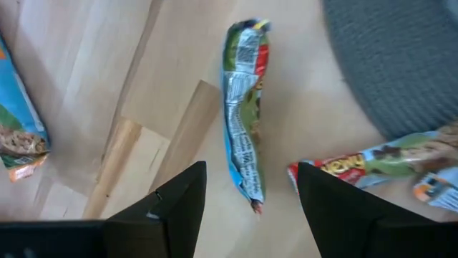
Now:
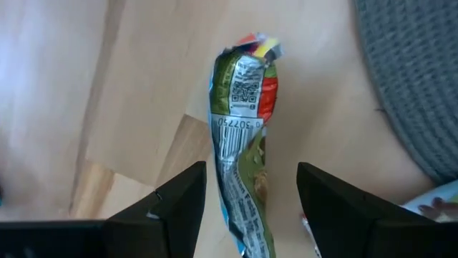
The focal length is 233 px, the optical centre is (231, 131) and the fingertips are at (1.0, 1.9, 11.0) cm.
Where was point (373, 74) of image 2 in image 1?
[338, 53]
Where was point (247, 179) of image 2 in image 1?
[245, 124]
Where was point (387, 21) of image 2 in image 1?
[346, 16]
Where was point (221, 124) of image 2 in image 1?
[229, 77]
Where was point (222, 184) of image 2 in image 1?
[227, 120]
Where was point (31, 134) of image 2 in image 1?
[81, 93]
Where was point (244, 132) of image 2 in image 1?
[245, 83]
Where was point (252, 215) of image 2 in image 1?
[248, 148]
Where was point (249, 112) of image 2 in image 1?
[249, 69]
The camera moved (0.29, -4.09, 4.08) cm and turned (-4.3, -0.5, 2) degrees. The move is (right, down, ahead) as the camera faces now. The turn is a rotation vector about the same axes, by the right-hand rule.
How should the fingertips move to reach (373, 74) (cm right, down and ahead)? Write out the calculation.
Match in image 1: (338, 53)
Lens distortion: small
Corrected for the turn = (338, 53) rotated by (4.3, 0.5, -2) degrees = (340, 29)
Parallax in y = 29 - 74 = -45 px
Pixels from centre = 29 - 131 = -102 px
Depth = (focal length · move down - pixels from centre · move ahead) / parallax = (233 · (-4.09) - (-102) · 4.08) / (-45) = (-952.97 - (-416.16)) / (-45) = -536.81 / (-45) = 11.9 cm
Right of the camera = (x - centre x) · depth / focal length = (373 - 231) · 11.9 / 233 = 7.3 cm
Down from the camera = (y - centre y) · depth / focal length = (74 - 131) · 11.9 / 233 = -2.9 cm
Offset = (right, down, depth) - fingertips = (7.3, -2.9, 11.9) - (1.0, 1.9, 11.0) = (6.3, -4.8, 0.9) cm
If I closed now, would that point be between the fingertips? no
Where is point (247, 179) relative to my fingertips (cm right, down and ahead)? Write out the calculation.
Match in image 1: (245, 124)
Lens distortion: small
Corrected for the turn = (245, 124) rotated by (4.3, 0.5, -2) degrees = (247, 106)
Parallax in y = 106 - 179 = -73 px
Pixels from centre = 106 - 131 = -25 px
Depth = (focal length · move down - pixels from centre · move ahead) / parallax = (233 · (-4.09) - (-25) · 4.08) / (-73) = (-952.97 - (-102)) / (-73) = -850.97 / (-73) = 11.7 cm
Right of the camera = (x - centre x) · depth / focal length = (247 - 231) · 11.7 / 233 = 0.8 cm
Down from the camera = (y - centre y) · depth / focal length = (179 - 131) · 11.7 / 233 = 2.4 cm
Offset = (right, down, depth) - fingertips = (0.8, 2.4, 11.7) - (1.0, 1.9, 11.0) = (-0.2, 0.5, 0.7) cm
If I closed now, would that point be between the fingertips? maybe
